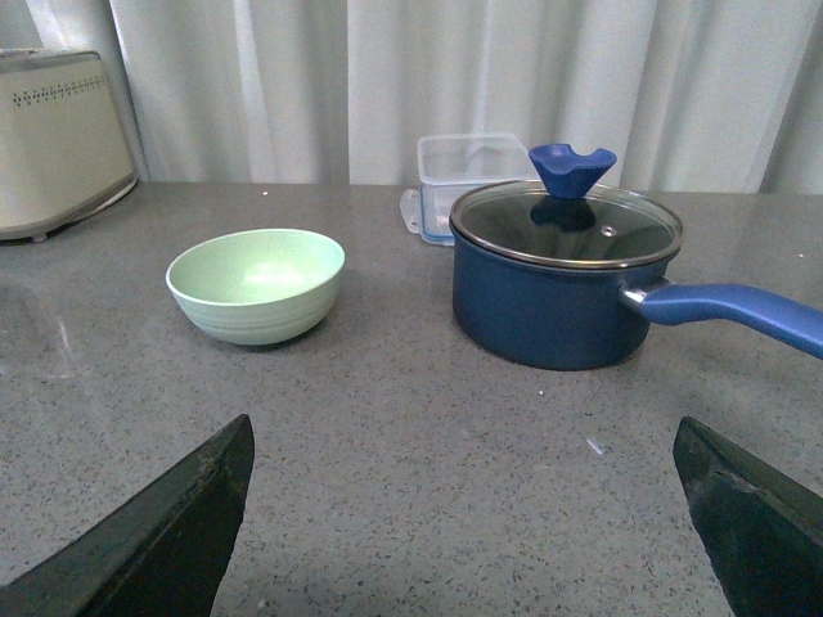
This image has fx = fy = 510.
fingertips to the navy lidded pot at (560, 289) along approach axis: 0.215 meters
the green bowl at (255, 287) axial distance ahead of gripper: 0.322 meters
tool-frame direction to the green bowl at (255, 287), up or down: down
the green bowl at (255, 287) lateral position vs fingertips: left: 0.146 meters
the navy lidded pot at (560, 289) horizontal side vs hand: right
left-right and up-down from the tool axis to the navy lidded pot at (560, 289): right: 0.085 meters, down: 0.080 meters
